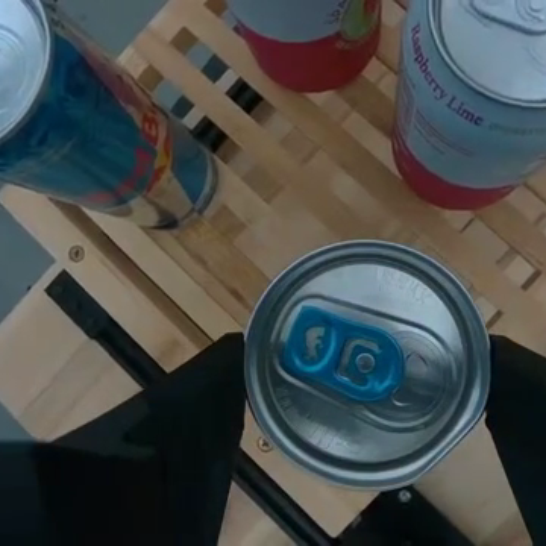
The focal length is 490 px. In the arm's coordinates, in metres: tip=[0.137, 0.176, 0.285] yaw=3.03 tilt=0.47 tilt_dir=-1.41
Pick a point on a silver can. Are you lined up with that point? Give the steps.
Silver can: at (364, 364)
Spot straight below the gripper: (376, 363)
Gap right in the picture ≈ -0.002 m
Gap up in the picture ≈ 0.000 m
Picture right, in the arm's axes = (cos(yaw), sin(yaw)) = (cos(3.03), sin(3.03)) = (-0.994, 0.111)
Picture up, in the arm's axes = (-sin(yaw), cos(yaw)) = (-0.111, -0.994)
Move = gap right * picture right + gap up * picture up = -0.002 * (-0.994, 0.111) + 0.000 * (-0.111, -0.994) = (0.002, 0.000) m
New position = tip + move = (0.137, 0.176) + (0.002, 0.000) = (0.139, 0.176) m
Length of the move = sqrt(0.002^2 + 0.000^2) = 0.002 m
Lined up (within 0.02 m)? 0.002 < 0.02, so yes
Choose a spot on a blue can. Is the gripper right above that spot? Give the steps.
Blue can: at (23, 105)
Spot straight below the gripper: (376, 363)
Gap right in the picture ≈ -0.087 m
Gap up in the picture ≈ 0.063 m
Picture right, in the arm's axes = (cos(yaw), sin(yaw)) = (cos(3.03), sin(3.03)) = (-0.994, 0.111)
Picture up, in the arm's axes = (-sin(yaw), cos(yaw)) = (-0.111, -0.994)
Move = gap right * picture right + gap up * picture up = -0.087 * (-0.994, 0.111) + 0.063 * (-0.111, -0.994) = (0.079, -0.072) m
New position = tip + move = (0.137, 0.176) + (0.079, -0.072) = (0.216, 0.104) m
Length of the move = sqrt(0.079^2 + (-0.072)^2) = 0.107 m
Lined up (within 0.02 m)? 0.107 >= 0.02, so no
